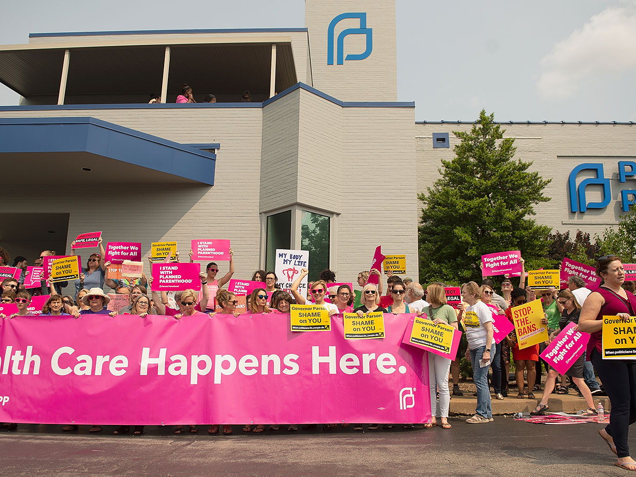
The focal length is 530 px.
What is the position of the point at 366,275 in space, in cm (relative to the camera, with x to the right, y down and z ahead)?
(91, 68, 990)

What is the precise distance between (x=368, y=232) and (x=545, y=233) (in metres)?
12.9

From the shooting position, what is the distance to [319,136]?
13786 mm

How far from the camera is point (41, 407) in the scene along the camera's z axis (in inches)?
250

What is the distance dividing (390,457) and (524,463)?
3.87 ft

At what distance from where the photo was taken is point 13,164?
1280cm

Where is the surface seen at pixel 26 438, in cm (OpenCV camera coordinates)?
(-327, 224, 581)

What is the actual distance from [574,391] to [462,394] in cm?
214

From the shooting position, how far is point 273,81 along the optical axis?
598 inches

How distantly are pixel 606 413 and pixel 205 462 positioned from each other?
6.17 meters

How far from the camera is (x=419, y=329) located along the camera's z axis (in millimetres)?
6674

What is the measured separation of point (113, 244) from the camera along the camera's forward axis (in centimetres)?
1001

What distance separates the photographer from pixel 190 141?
47.6ft

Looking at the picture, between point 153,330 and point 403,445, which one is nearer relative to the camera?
point 403,445

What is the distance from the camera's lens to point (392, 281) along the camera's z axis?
7.69 m

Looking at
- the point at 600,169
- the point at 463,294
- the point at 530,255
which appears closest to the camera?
the point at 463,294

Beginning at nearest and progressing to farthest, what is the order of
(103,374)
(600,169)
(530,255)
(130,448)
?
(130,448)
(103,374)
(530,255)
(600,169)

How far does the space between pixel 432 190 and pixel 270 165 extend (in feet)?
44.5

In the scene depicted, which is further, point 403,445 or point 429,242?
point 429,242

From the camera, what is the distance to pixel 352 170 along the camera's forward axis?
14.2 meters

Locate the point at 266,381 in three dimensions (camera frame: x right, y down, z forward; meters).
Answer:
(-0.63, 1.74, 6.41)

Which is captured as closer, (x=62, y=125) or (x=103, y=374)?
(x=103, y=374)

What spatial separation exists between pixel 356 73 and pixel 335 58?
3.97 feet
